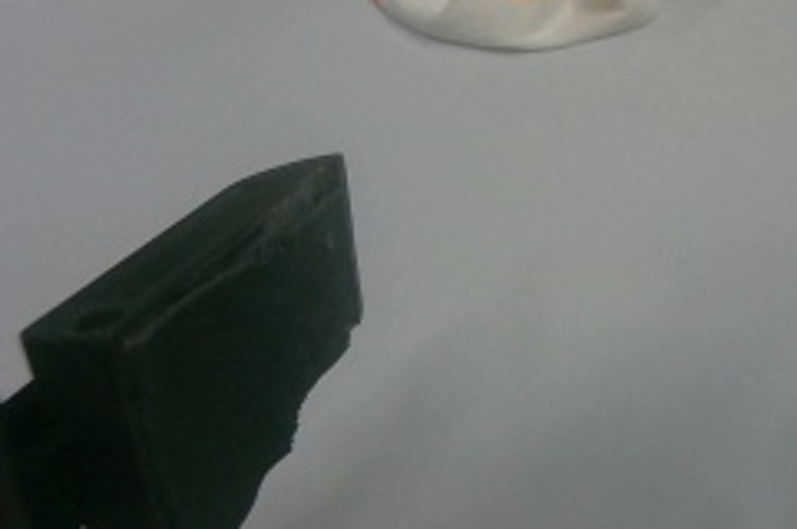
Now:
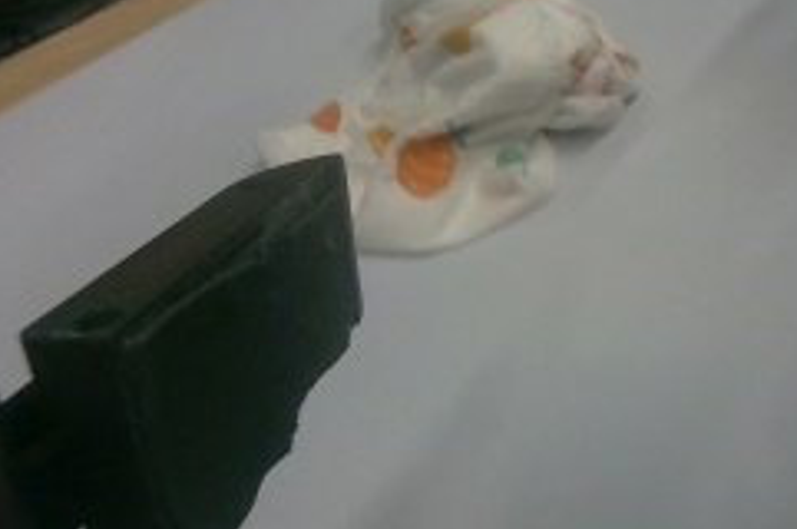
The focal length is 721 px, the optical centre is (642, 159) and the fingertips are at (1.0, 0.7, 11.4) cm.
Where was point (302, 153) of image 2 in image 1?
out of view
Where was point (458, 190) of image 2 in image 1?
out of view
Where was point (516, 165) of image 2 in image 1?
out of view
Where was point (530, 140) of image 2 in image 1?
out of view
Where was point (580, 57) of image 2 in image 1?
out of view
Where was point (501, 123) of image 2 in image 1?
out of view
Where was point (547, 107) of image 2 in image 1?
out of view
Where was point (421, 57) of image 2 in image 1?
out of view
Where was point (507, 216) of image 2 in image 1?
[602, 30]
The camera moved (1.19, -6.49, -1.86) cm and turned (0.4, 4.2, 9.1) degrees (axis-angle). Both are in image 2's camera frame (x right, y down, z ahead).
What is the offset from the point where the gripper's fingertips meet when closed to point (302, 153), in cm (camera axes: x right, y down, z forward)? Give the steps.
Same point in image 1: out of view, so can't triangulate
Depth ≈ 31.6 cm
Right of the camera = (x - centre x) · depth / focal length = (302 - 642) · 31.6 / 721 = -14.9 cm
Down from the camera = (y - centre y) · depth / focal length = (153 - 159) · 31.6 / 721 = -0.3 cm
Offset = (right, down, depth) - fingertips = (-14.9, -0.3, 31.6) - (1.0, 0.7, 11.4) = (-15.9, -1.0, 20.2) cm
Between the fingers? no
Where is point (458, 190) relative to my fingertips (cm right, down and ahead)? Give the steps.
Same point in image 1: out of view, so can't triangulate
Depth ≈ 29.4 cm
Right of the camera = (x - centre x) · depth / focal length = (458 - 642) · 29.4 / 721 = -7.5 cm
Down from the camera = (y - centre y) · depth / focal length = (190 - 159) · 29.4 / 721 = 1.3 cm
Offset = (right, down, depth) - fingertips = (-7.5, 1.3, 29.4) - (1.0, 0.7, 11.4) = (-8.5, 0.6, 18.0) cm
Between the fingers? no
